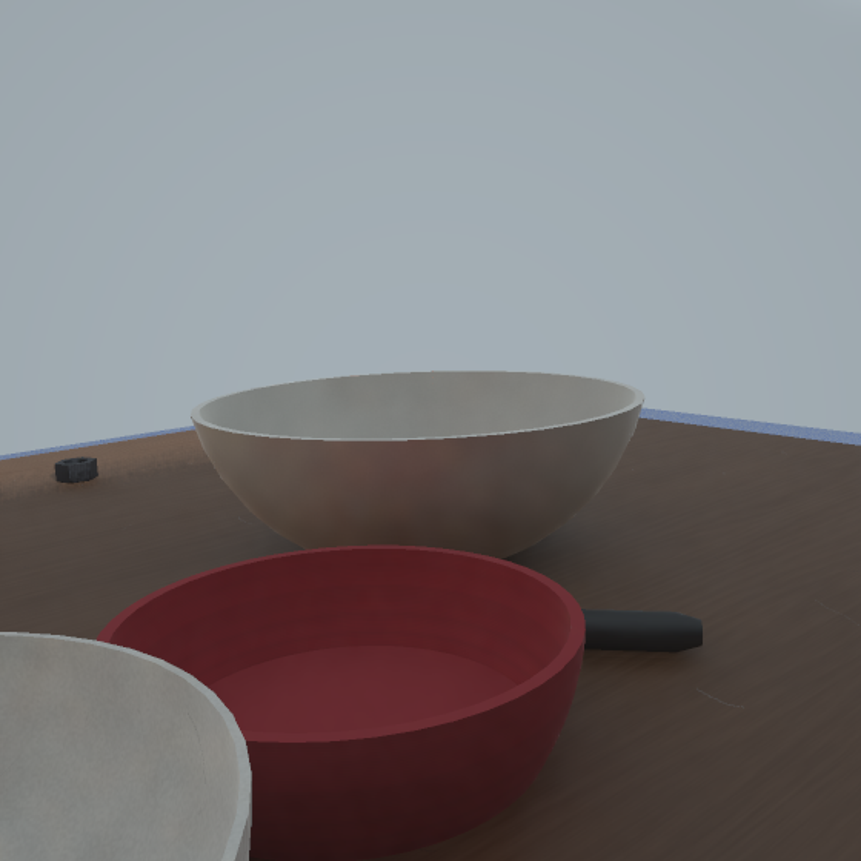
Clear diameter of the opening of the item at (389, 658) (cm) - 10.6 cm
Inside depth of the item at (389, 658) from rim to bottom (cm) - 2.7 cm
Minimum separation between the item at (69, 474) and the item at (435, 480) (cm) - 14.8 cm
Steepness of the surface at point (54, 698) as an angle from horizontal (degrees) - 76°
